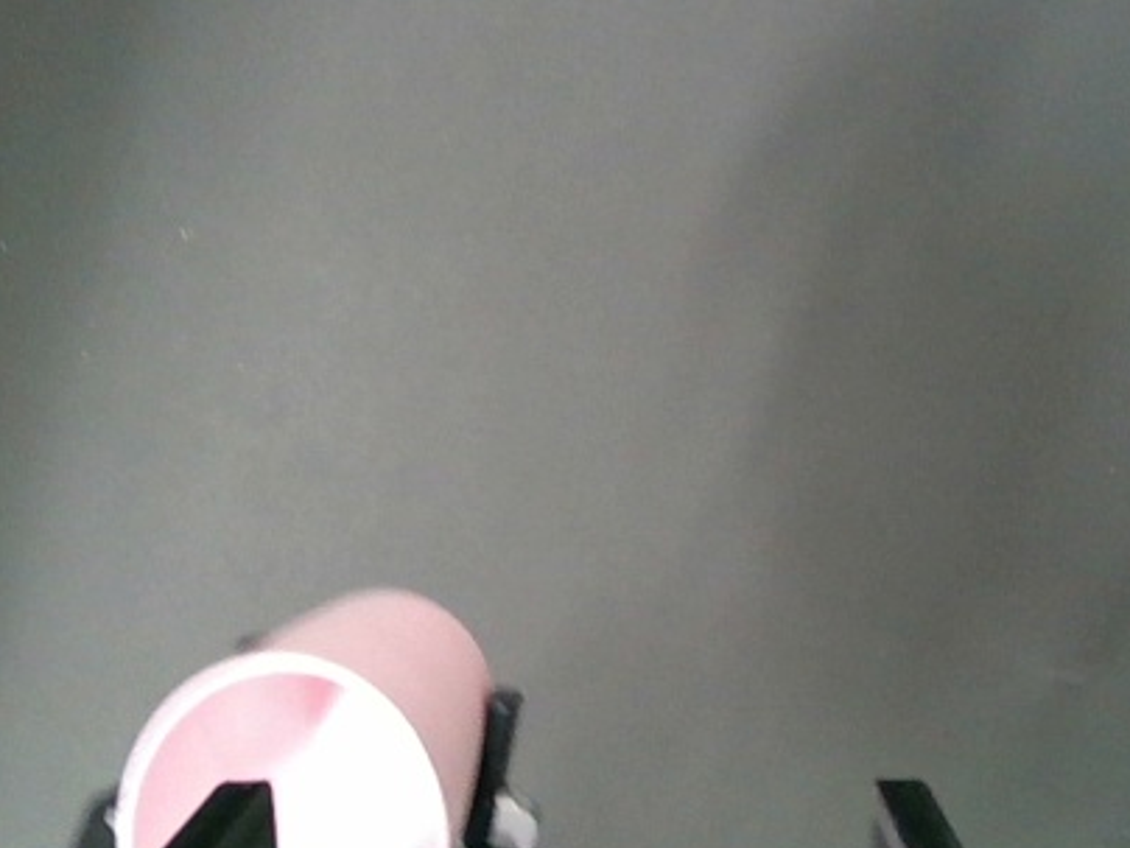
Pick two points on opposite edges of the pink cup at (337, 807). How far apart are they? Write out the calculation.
Physical size ~ 7.5 cm
Edge pixels: (130, 754), (461, 839)
Apparent size = sqrt((461 - 130)**2 + (839 - 754)**2) = 342 px
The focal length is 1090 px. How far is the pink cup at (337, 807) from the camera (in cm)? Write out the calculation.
Distance from the camera = focal length * physical size / apparent size = 1090 * 7.5 / 342 = 23.9 cm
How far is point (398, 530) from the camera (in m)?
0.67
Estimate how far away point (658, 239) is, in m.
0.60
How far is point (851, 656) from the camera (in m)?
0.69
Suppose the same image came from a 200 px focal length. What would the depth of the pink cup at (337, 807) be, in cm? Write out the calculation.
Distance from the camera = focal length * physical size / apparent size = 200 * 7.5 / 342 = 4.4 cm
